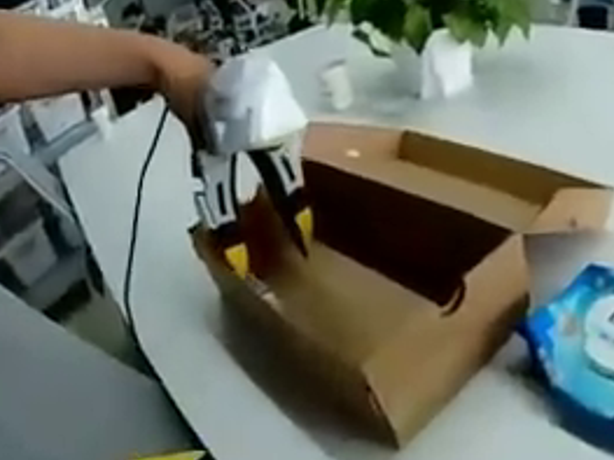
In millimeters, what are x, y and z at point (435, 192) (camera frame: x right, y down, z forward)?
(139, -41, 523)

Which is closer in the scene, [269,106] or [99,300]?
[269,106]

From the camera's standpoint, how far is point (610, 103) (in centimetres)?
64.7

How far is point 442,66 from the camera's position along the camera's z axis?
2.644ft

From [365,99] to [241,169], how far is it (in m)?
0.298

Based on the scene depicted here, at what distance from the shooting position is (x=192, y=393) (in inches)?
17.06

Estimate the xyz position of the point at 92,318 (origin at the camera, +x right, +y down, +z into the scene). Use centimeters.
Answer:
(-106.9, 39.6, 220.9)

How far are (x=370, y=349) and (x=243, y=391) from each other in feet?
0.387

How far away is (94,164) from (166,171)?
0.403m

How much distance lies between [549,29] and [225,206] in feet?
3.577

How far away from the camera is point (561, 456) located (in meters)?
0.260

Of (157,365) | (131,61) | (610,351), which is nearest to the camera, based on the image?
(610,351)

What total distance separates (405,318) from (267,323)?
0.118 m

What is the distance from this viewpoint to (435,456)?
299 mm

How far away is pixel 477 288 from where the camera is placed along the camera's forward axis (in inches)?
12.08

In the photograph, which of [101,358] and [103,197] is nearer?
[101,358]

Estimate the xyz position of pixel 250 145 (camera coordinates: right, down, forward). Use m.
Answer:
(-0.044, -0.062, 0.370)

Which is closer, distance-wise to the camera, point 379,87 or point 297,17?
point 379,87

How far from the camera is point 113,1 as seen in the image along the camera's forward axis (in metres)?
5.610

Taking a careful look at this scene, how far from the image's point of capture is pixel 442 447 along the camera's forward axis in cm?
30.3

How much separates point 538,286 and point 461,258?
79 millimetres

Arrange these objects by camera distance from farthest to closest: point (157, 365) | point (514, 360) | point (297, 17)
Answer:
point (297, 17), point (157, 365), point (514, 360)

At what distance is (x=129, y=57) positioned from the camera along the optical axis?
39.8 cm
